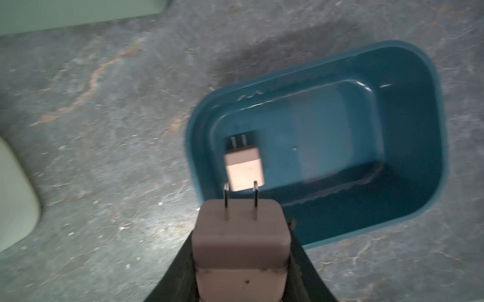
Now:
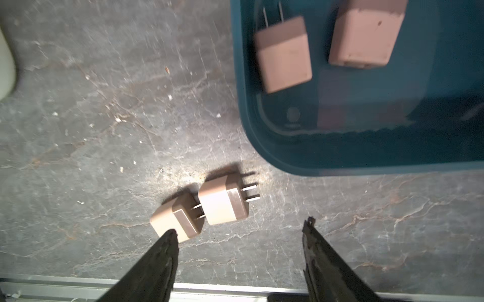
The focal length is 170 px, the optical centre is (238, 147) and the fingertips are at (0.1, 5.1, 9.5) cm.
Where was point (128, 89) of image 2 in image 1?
[128, 204]
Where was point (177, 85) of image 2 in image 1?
[165, 194]
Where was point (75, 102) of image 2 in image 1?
[86, 221]
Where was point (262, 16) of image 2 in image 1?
[230, 142]
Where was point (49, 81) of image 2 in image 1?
[66, 210]
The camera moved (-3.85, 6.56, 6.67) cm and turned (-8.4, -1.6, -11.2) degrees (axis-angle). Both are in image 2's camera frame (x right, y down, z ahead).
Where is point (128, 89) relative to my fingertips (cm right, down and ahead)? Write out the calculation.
Match in image 1: (128, 204)
Lens distortion: small, but non-square pixels can throw off triangulation
Depth by eye ≈ 17.8 cm
Right of the camera ≈ -11.5 cm
Down from the camera ≈ -5.7 cm
From the fingertips = (right, down, depth) - fingertips = (-11.5, -5.7, 17.8) - (0.1, 5.1, 9.5) = (-11.6, -10.8, 8.3) cm
Between the fingers? no
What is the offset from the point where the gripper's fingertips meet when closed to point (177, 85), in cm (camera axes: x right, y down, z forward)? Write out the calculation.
Match in image 1: (165, 194)
Lens distortion: small, but non-square pixels can throw off triangulation
Depth by eye ≈ 17.5 cm
Right of the camera ≈ -6.3 cm
Down from the camera ≈ -5.9 cm
From the fingertips = (right, down, depth) - fingertips = (-6.3, -5.9, 17.5) - (0.1, 5.1, 9.5) = (-6.4, -11.0, 8.0) cm
Between the fingers? no
